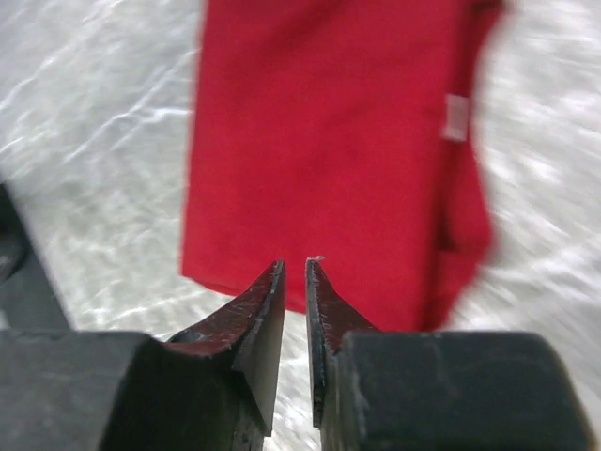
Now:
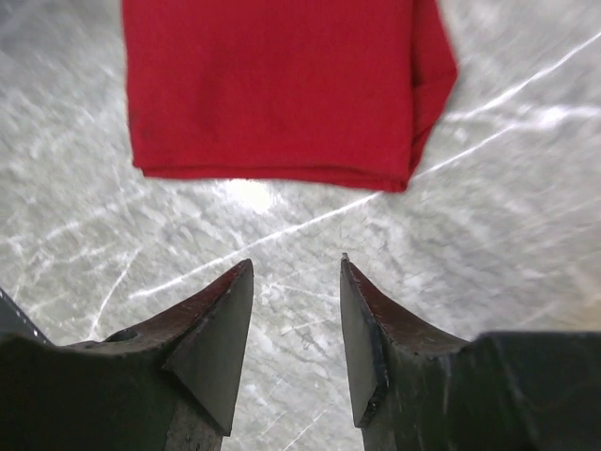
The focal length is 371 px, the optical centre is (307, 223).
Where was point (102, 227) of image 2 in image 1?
[162, 317]
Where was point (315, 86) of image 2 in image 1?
[349, 231]
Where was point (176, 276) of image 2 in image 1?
hidden
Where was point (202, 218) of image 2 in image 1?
hidden
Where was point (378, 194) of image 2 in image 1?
hidden
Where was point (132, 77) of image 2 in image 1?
[193, 201]
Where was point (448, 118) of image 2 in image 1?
[494, 277]
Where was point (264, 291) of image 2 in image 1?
[289, 415]
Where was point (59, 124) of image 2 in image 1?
[143, 222]
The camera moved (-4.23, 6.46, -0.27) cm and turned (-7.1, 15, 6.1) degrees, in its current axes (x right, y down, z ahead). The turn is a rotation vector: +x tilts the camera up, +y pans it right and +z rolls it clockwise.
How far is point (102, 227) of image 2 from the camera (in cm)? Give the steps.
In image 1: (162, 317)
Lens distortion: small
Without the rotation = (162, 317) rotated by (7.1, -15, -6.1) degrees = (51, 301)
Shift in y = 301 - 227 = 74 px
Pixels from centre = 301 - 223 = 78 px
Depth = (focal length * move down - pixels from centre * move ahead) / shift = (371 * 6.46 - 78 * (-0.27)) / 74 = (2396.66 - (-21.06)) / 74 = 2417.72 / 74 = 32.7 cm
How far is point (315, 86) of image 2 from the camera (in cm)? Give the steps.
In image 1: (349, 231)
Lens distortion: small
Without the rotation = (349, 231) rotated by (7.1, -15, -6.1) degrees = (249, 185)
Shift in y = 185 - 86 = 99 px
Pixels from centre = 185 - 223 = -38 px
Depth = (focal length * move down - pixels from centre * move ahead) / shift = (371 * 6.46 - (-38) * (-0.27)) / 99 = (2396.66 - 10.26) / 99 = 2386.4 / 99 = 24.1 cm
